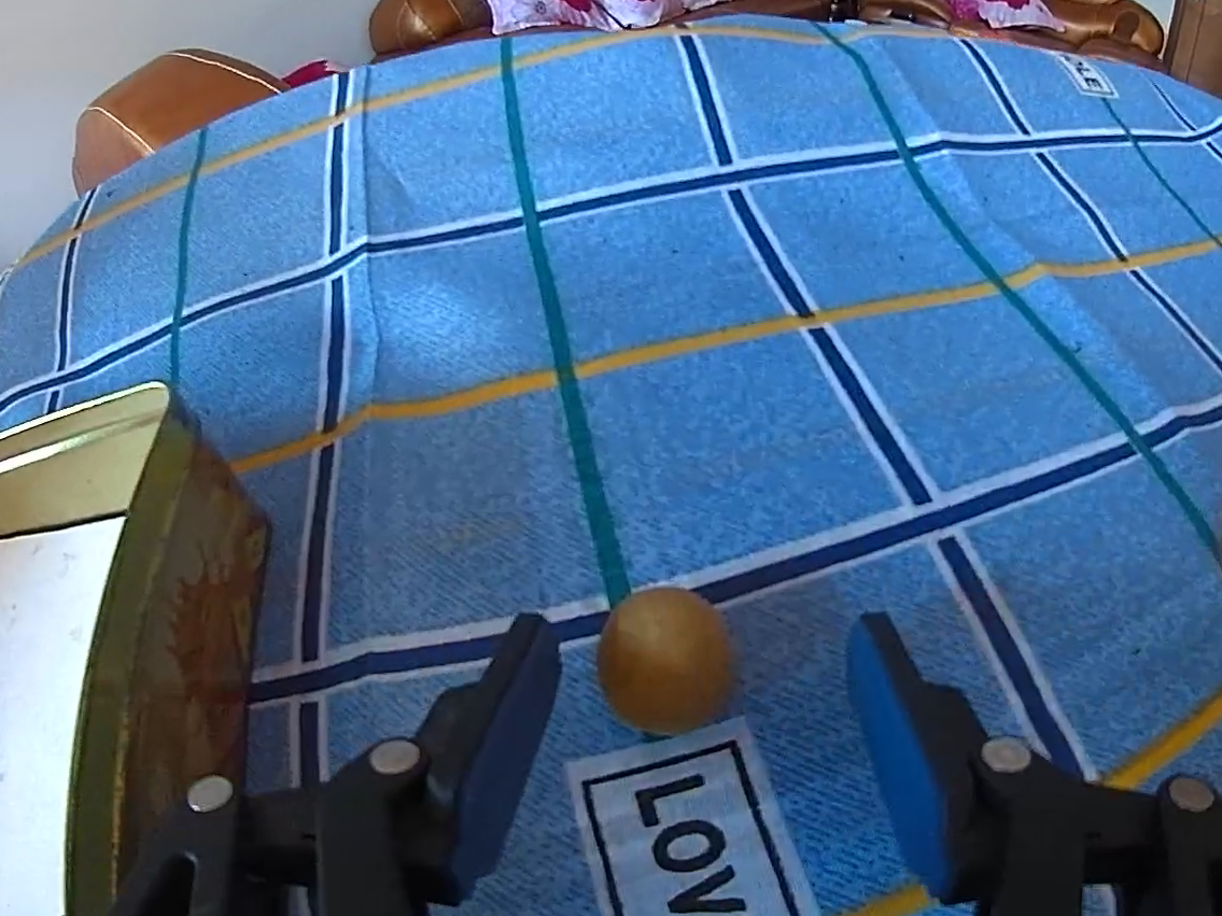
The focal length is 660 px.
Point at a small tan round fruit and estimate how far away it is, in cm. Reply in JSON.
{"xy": [664, 657], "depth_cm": 11.3}
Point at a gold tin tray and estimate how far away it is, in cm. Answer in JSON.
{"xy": [173, 632], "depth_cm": 9.9}
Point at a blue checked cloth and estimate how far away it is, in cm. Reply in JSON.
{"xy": [814, 326], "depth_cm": 20.0}
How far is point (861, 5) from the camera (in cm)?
262.0
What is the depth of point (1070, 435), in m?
0.17
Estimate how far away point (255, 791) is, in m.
0.11
